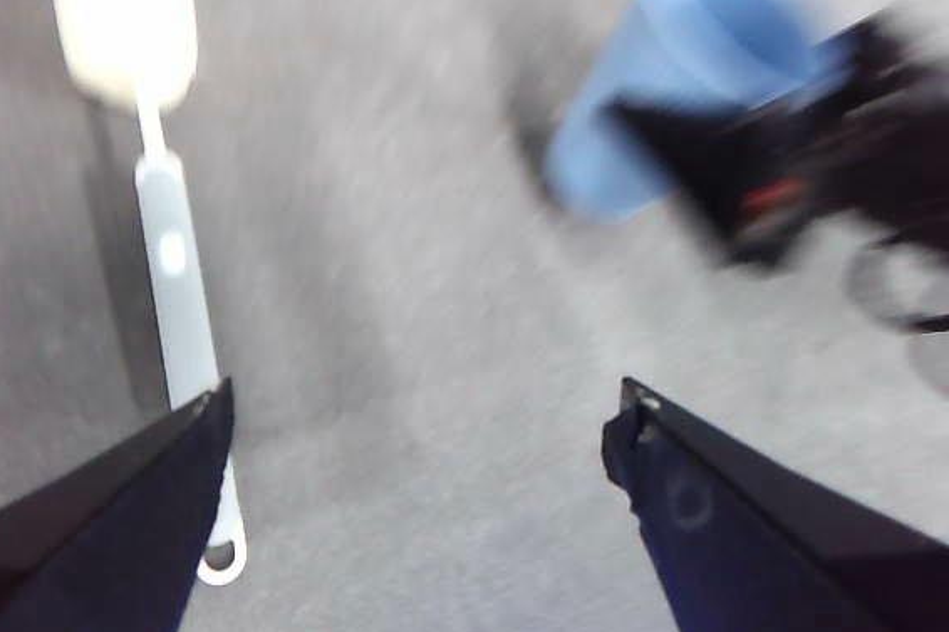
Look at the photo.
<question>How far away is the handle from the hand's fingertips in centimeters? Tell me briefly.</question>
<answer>Right now, the handle is 19 centimeters from the gripper tips.</answer>
